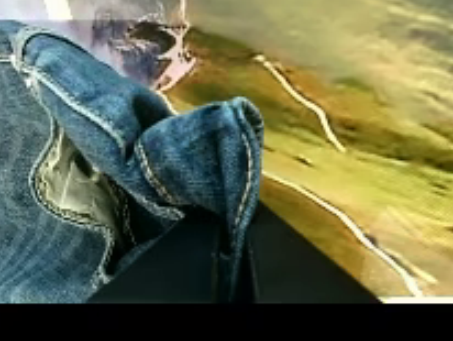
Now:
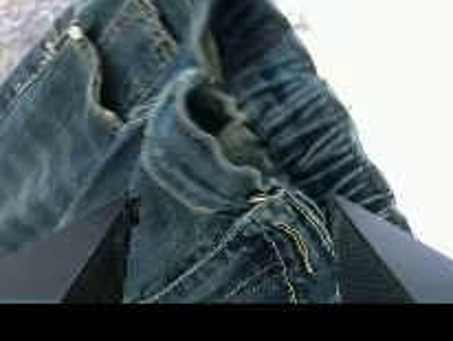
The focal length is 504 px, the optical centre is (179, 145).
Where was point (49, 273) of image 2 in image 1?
on the gripper
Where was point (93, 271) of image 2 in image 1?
on the gripper
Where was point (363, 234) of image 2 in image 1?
on the gripper
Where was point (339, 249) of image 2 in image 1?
on the gripper
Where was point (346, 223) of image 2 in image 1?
on the gripper
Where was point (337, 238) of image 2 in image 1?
on the gripper
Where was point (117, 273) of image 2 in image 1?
on the gripper
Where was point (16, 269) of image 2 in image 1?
on the gripper
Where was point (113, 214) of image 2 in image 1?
on the gripper
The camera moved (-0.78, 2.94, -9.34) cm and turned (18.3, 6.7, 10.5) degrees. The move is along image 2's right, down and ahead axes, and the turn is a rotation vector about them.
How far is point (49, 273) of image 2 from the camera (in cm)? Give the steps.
In image 1: it moves with the camera, so can't triangulate
Estimated depth ≈ 10.7 cm
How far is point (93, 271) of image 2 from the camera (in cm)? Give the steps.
In image 1: it moves with the camera, so can't triangulate
Estimated depth ≈ 12.6 cm
